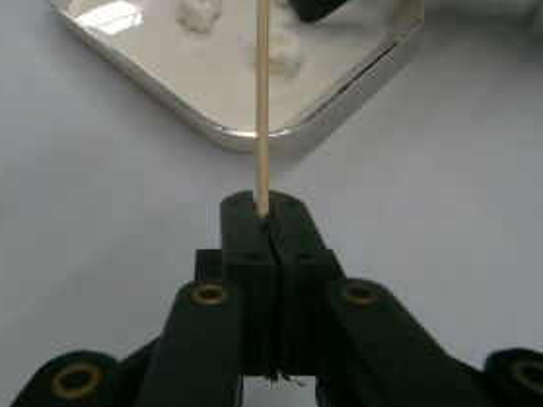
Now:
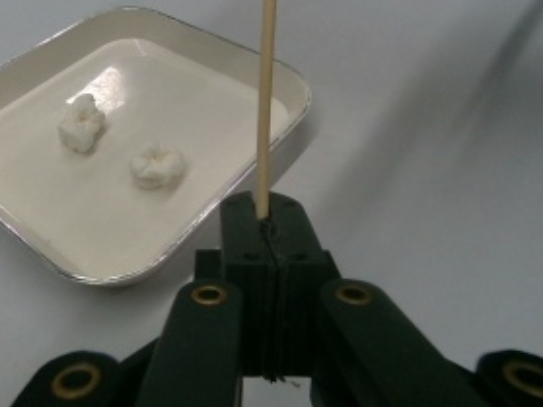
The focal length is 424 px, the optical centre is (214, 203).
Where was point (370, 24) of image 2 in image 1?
out of view
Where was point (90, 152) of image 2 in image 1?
[206, 33]
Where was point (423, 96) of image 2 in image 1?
[515, 35]
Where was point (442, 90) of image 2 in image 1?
[533, 33]
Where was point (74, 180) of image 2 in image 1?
[194, 54]
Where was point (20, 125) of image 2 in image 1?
out of view
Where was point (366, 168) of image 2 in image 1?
[464, 88]
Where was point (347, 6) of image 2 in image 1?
out of view
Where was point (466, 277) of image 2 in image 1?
out of view
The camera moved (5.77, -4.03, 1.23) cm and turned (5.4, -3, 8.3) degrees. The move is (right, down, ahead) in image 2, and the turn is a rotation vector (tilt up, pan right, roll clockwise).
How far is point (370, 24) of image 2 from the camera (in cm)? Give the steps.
In image 1: out of view, so can't triangulate
Depth by eye ≈ 27.4 cm
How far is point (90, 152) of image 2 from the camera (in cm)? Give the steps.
In image 1: (206, 33)
Lens distortion: small
With the camera's turn undone = (206, 33) rotated by (-5.4, 3, -8.3) degrees = (207, 79)
Parallax in x = 207 − 90 = 117 px
Pixels from centre = 207 − 214 = -7 px
Depth = (focal length × move right − pixels from centre × move ahead) ÷ parallax = (424 × 5.77 − (-7) × 1.23) ÷ 117 = (2446.48 − (-8.61)) ÷ 117 = 2455.09 ÷ 117 = 21.0 cm
